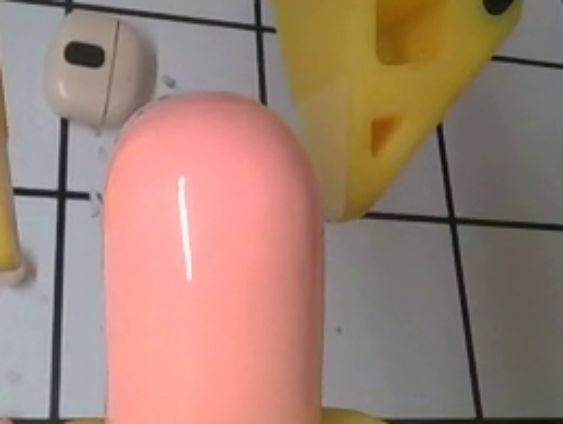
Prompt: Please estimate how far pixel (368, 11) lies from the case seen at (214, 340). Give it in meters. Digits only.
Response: 0.056

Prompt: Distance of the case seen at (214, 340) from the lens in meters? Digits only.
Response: 0.075

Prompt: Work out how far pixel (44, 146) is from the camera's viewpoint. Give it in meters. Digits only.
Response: 0.386

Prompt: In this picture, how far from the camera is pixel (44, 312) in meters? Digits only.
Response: 0.363

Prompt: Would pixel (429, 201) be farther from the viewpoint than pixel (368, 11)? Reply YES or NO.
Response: YES

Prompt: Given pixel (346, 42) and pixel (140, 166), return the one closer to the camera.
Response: pixel (140, 166)

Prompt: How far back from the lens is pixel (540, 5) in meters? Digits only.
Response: 0.527

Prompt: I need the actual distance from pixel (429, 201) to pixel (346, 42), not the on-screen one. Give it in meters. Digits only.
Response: 0.347

